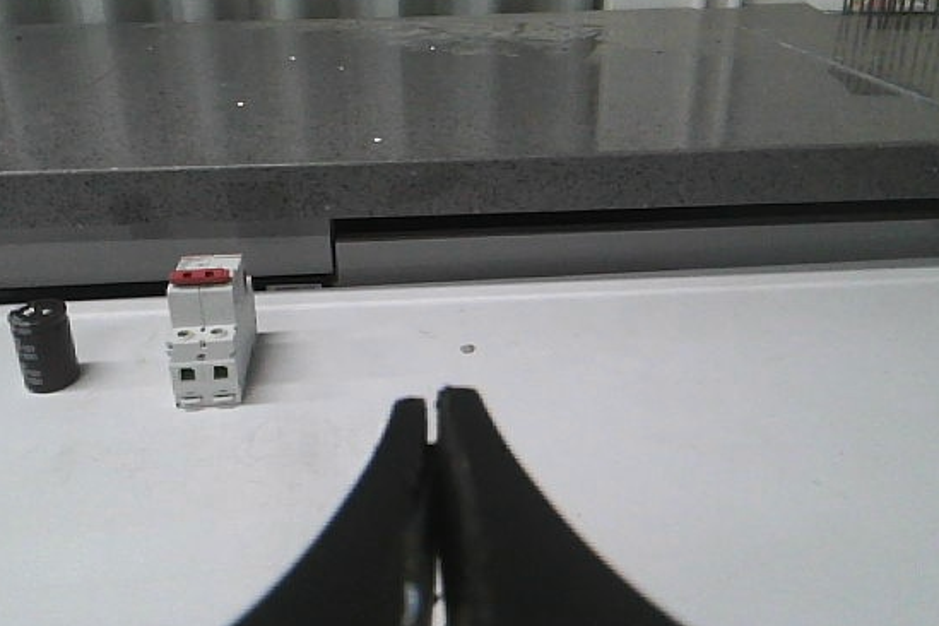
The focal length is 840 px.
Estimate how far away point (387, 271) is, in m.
0.60
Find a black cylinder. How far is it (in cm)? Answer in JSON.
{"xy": [43, 342], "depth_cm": 46.6}
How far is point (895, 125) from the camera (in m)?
0.60
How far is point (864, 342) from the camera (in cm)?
51.4
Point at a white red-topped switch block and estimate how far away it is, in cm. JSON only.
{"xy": [211, 298], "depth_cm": 45.2}
